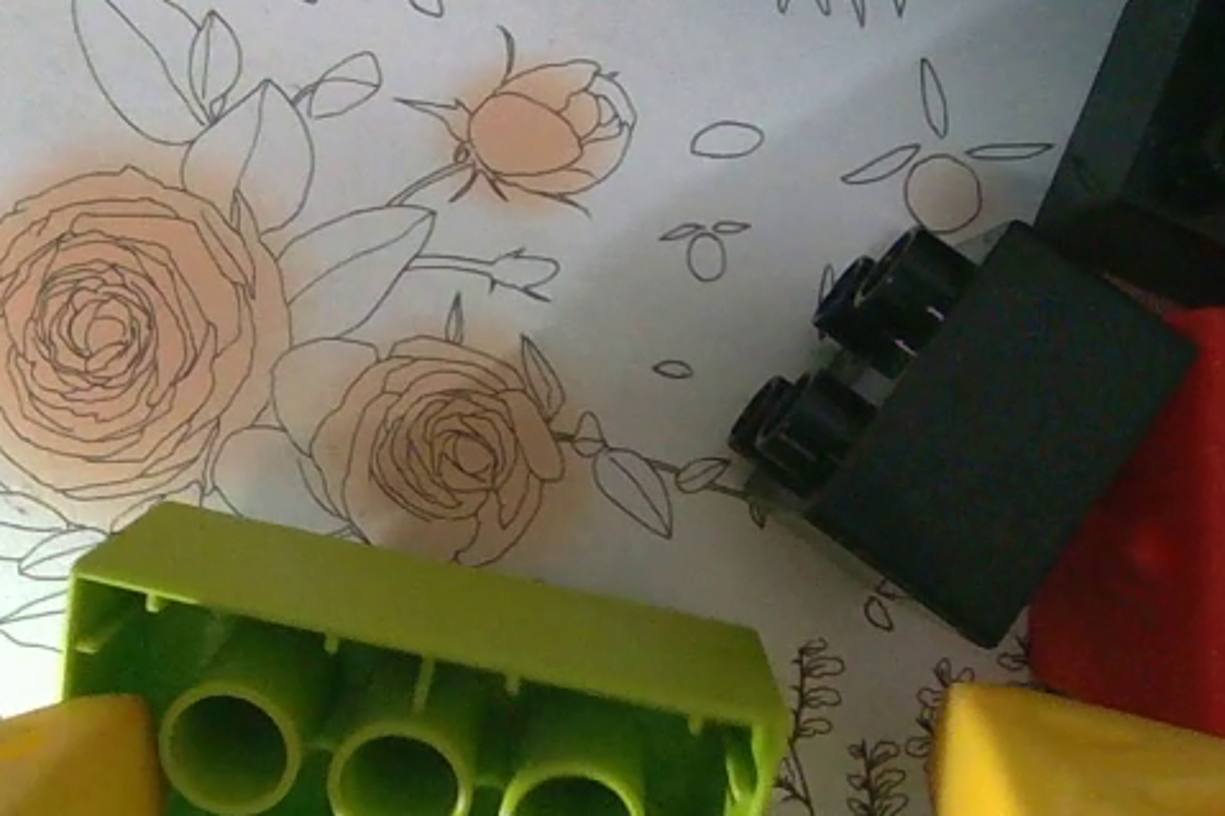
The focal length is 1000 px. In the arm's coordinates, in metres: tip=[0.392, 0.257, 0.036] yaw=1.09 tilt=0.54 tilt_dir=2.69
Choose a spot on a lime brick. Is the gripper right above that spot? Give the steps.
Lime brick: at (438, 758)
Spot straight below the gripper: (546, 740)
Gap right in the image ≈ -0.009 m
Gap up in the image ≈ 0.000 m
Image right, in the arm's axes = (cos(yaw), sin(yaw)) = (cos(1.09), sin(1.09)) = (0.462, 0.887)
Image up, in the arm's axes = (-sin(yaw), cos(yaw)) = (-0.887, 0.462)
Move = gap right * image right + gap up * image up = -0.009 * (0.462, 0.887) + 0.000 * (-0.887, 0.462) = (-0.004, -0.008) m
Target = tip + move = (0.392, 0.257) + (-0.004, -0.008) = (0.388, 0.249) m
Distance to move = sqrt((-0.004)^2 + (-0.008)^2) = 0.009 m
Lined up (within 0.02 m)? 0.009 < 0.02, so yes
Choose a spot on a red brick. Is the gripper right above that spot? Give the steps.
Red brick: at (1218, 541)
Spot straight below the gripper: (546, 740)
Gap right in the image ≈ 0.056 m
Gap up in the image ≈ 0.018 m
Image right, in the arm's axes = (cos(yaw), sin(yaw)) = (cos(1.09), sin(1.09)) = (0.462, 0.887)
Image up, in the arm's axes = (-sin(yaw), cos(yaw)) = (-0.887, 0.462)
Move = gap right * image right + gap up * image up = 0.056 * (0.462, 0.887) + 0.018 * (-0.887, 0.462) = (0.010, 0.058) m
Target = tip + move = (0.392, 0.257) + (0.010, 0.058) = (0.402, 0.315) m
Distance to move = sqrt(0.010^2 + 0.058^2) = 0.059 m
Lined up (within 0.02 m)? 0.059 >= 0.02, so no
